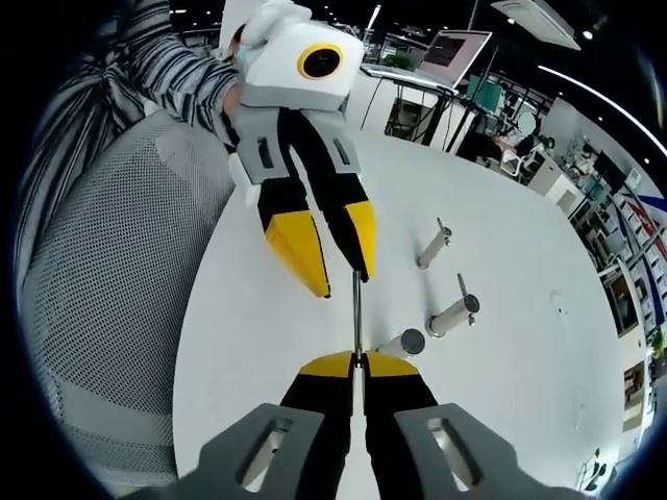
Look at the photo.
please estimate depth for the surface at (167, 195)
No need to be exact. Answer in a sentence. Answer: The surface at (167, 195) is at a depth of 8 in.
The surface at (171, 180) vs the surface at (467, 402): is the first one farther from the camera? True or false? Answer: true
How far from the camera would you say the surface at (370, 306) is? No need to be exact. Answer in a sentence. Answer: The surface at (370, 306) appears at a camera distance of 9 in.
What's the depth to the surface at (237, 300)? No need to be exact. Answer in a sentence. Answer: The z-distance from the camera to the surface at (237, 300) is 8 in.
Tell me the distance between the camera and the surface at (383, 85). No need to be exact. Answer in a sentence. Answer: The camera depth at the surface at (383, 85) is 56 in.
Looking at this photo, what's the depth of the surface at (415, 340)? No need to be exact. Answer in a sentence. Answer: Measured from the camera, the surface at (415, 340) is 5 in away.
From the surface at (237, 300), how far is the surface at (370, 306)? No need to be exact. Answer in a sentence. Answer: distance from the surface at (237, 300) to the surface at (370, 306) is roughly 5 in
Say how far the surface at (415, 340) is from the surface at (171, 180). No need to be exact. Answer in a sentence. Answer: The distance separating the surface at (415, 340) and the surface at (171, 180) is roughly 13 in.
